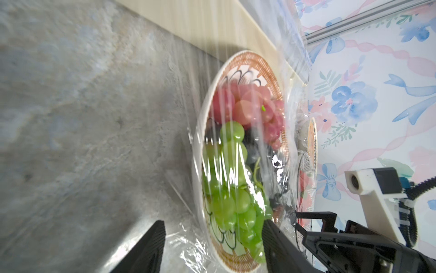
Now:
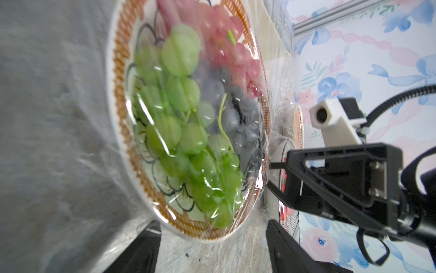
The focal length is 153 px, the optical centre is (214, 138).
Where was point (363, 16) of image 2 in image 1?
[379, 25]
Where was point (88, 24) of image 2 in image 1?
[169, 103]
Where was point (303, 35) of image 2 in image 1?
[316, 44]
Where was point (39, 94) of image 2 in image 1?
[147, 160]
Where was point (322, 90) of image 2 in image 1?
[336, 99]
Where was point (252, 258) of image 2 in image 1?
hidden
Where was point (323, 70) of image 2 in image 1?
[337, 79]
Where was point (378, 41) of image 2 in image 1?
[395, 51]
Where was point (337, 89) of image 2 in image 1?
[352, 98]
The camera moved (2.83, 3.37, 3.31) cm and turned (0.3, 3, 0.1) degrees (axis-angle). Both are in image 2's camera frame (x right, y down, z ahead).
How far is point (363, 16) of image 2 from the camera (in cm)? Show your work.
Match in image 1: (379, 25)
Lens distortion: small, but non-square pixels can throw off triangulation
Estimated depth ≈ 54.9 cm
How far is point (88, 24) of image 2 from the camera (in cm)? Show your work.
Match in image 1: (169, 103)
Lens distortion: small, but non-square pixels can throw off triangulation
Estimated depth ≈ 8.4 cm
